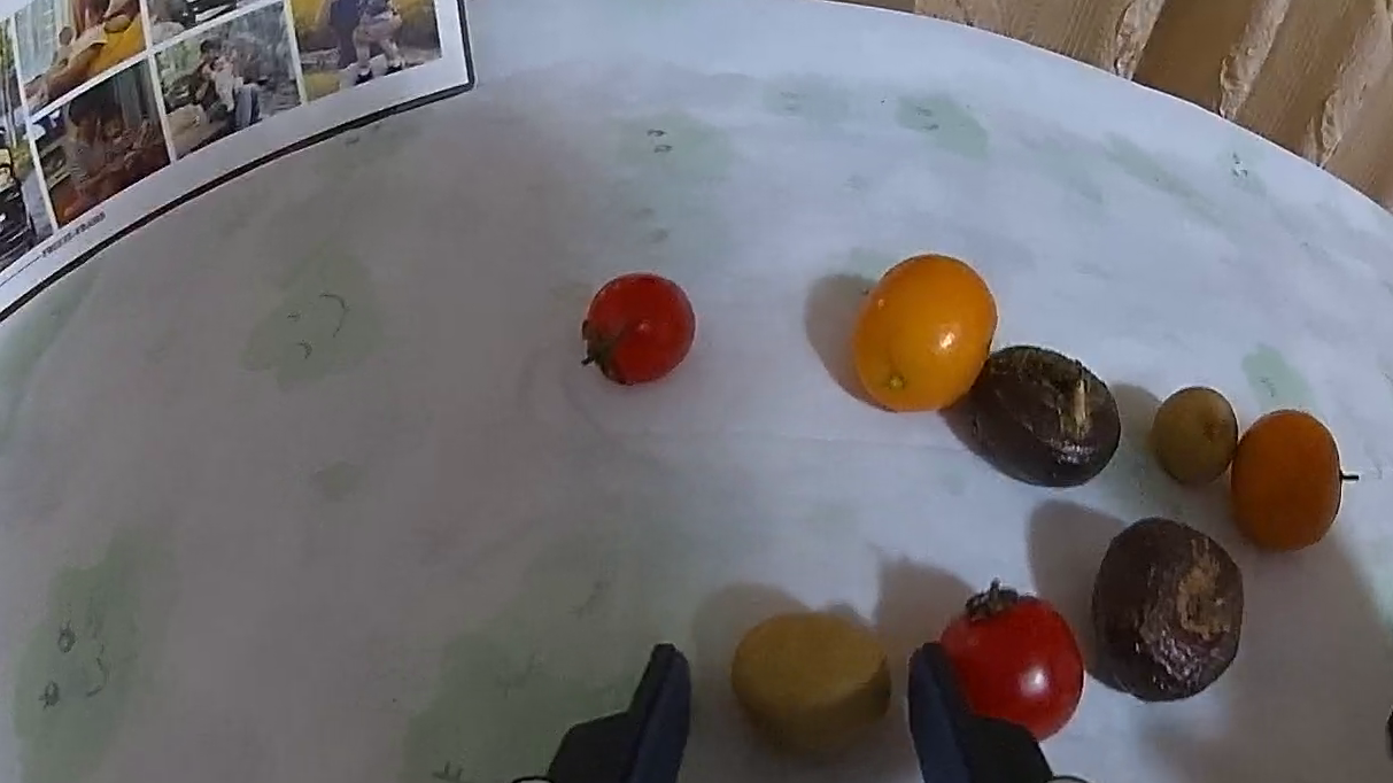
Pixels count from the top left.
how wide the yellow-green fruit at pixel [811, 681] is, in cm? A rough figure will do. About 3 cm
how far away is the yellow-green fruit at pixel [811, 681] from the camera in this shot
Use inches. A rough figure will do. About 4 in
